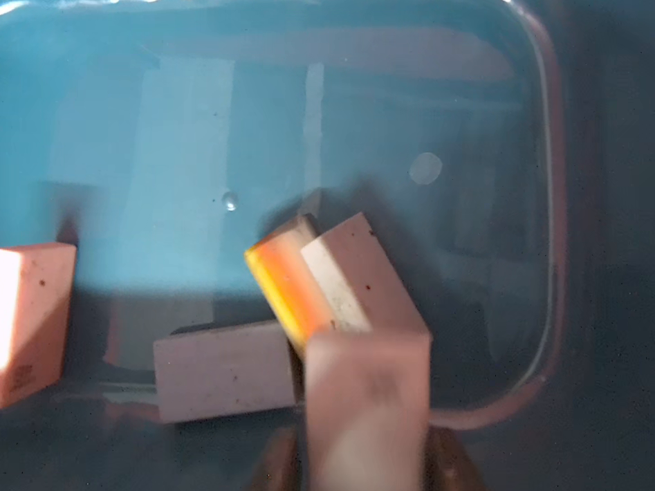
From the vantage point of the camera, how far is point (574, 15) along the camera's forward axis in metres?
0.122

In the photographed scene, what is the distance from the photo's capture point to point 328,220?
157mm

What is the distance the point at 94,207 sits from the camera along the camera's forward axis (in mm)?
170

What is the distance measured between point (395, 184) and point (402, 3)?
5.5 cm

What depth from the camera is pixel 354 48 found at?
0.492ft

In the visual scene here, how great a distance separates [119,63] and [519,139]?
0.139m

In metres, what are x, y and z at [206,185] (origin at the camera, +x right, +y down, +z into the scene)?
(-0.041, -0.020, 0.163)

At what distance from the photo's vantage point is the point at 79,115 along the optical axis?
169 millimetres

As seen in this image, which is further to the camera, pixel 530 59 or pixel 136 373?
pixel 136 373

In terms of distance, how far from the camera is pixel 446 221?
0.492ft

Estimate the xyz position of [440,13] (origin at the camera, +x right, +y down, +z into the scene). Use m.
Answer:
(0.037, -0.071, 0.143)

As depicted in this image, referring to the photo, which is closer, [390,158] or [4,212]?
[390,158]

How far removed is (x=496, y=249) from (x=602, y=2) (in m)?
0.072

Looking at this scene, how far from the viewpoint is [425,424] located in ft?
0.300

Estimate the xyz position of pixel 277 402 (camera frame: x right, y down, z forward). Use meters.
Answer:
(-0.015, 0.045, 0.153)

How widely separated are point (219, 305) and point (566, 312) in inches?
4.46

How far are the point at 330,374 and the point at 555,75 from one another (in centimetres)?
11.1

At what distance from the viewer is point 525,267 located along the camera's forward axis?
0.479ft

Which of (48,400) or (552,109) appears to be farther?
(48,400)

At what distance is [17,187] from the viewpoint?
0.572 ft

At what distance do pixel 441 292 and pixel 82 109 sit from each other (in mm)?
138
